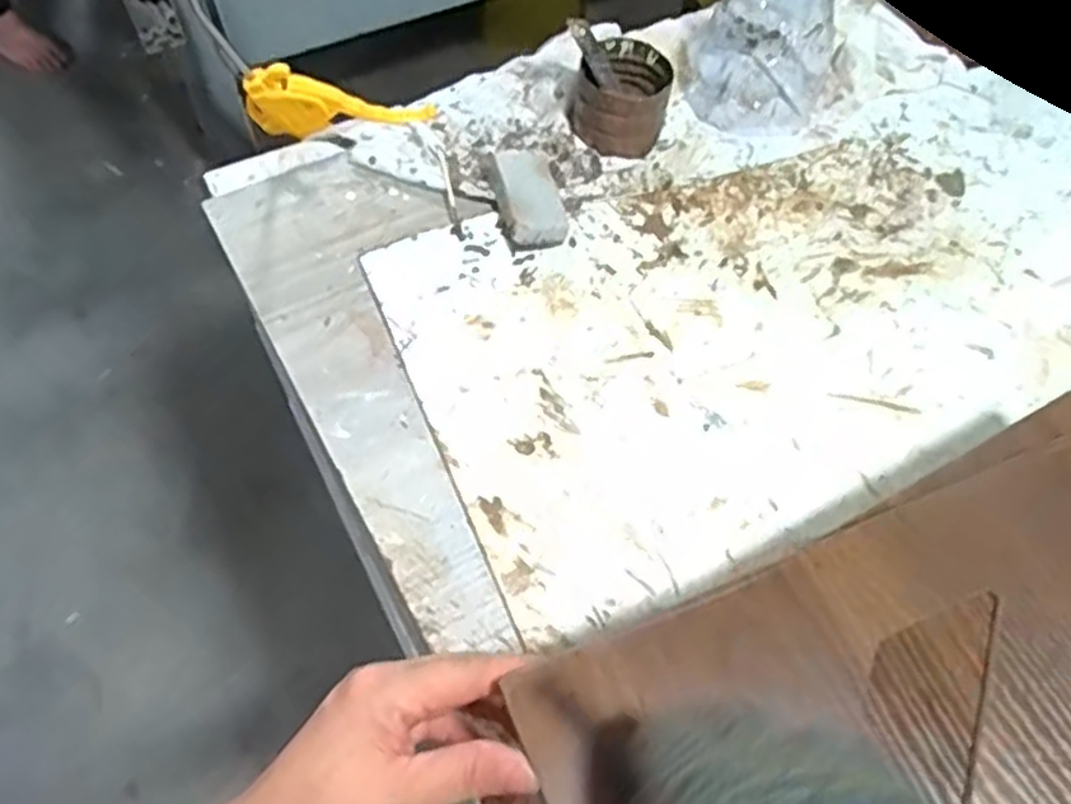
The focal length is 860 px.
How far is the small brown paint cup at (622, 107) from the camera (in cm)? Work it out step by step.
Edges: (620, 37), (620, 158)
Real size ≈ 8.4 cm
Size in the image = 158 − 37 = 121 px
Depth = focal length × real size / size in the image = 860 × 8.4 / 121 = 59.7 cm
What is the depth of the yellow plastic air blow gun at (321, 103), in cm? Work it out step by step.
Edges: (248, 71), (427, 121)
Real size ≈ 13.2 cm
Size in the image = √((427 − 248)² + (121 − 71)²) = 186 px
Depth = focal length × real size / size in the image = 860 × 13.2 / 186 = 61.0 cm
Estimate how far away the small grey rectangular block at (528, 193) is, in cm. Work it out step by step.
Edges: (515, 150), (541, 248)
Real size ≈ 6.7 cm
Size in the image = √((541 − 515)² + (248 − 150)²) = 101 px
Depth = focal length × real size / size in the image = 860 × 6.7 / 101 = 57.0 cm
